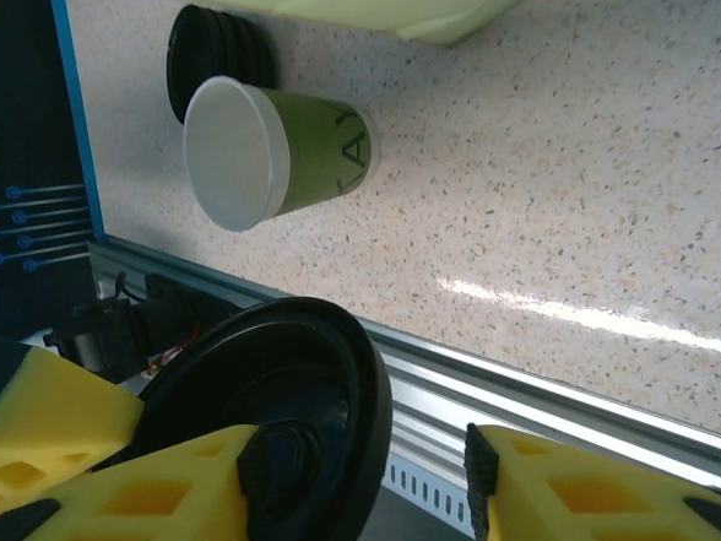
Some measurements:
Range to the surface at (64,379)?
13.8 centimetres
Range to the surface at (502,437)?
8.2 centimetres
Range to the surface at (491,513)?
8.2 centimetres
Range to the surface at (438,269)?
33.1 centimetres
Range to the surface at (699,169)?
22.0 centimetres
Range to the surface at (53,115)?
70.7 centimetres
